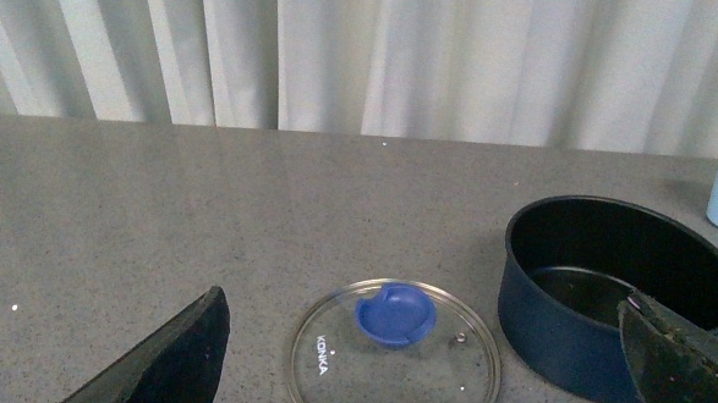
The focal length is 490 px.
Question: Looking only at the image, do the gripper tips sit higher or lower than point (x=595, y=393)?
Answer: higher

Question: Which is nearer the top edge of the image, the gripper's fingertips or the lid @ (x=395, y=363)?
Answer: the gripper's fingertips

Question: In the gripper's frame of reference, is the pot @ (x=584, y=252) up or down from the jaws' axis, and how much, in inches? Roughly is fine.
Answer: 8 inches down

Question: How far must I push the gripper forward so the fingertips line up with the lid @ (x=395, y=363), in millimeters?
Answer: about 192 millimeters

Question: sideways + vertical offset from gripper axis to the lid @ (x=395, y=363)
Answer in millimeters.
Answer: 8 millimeters right; 230 millimeters down

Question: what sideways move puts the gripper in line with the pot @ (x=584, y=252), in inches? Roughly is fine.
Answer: 8 inches right

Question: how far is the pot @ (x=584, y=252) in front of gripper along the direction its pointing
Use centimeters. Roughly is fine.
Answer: about 30 centimeters

